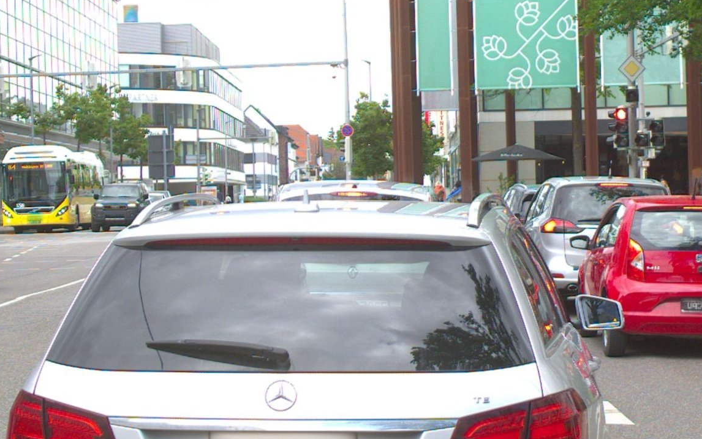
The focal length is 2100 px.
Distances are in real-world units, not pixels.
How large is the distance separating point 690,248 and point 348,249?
13019 mm

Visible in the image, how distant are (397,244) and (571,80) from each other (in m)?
67.5

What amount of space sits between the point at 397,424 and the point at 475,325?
34 cm

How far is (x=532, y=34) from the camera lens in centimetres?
7295

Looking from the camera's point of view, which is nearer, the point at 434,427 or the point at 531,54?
the point at 434,427

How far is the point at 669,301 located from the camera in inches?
728

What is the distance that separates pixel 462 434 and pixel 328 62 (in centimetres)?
6802

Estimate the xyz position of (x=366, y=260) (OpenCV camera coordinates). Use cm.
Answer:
(5, 12, 600)

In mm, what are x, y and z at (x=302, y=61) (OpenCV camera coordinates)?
(-1692, -5470, 73438)

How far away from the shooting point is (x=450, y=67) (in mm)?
72987

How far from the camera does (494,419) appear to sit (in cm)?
566

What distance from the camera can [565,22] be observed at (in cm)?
7291

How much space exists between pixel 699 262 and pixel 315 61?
5532 centimetres

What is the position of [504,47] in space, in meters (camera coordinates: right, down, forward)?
(5.35, -5.94, 72.96)

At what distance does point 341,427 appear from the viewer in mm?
5657

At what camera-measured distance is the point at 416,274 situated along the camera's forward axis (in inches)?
229

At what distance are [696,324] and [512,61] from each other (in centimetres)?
5493

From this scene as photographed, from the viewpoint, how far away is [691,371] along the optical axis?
17590 millimetres

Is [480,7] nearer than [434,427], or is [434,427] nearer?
[434,427]

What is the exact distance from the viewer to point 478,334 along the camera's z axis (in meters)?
5.69
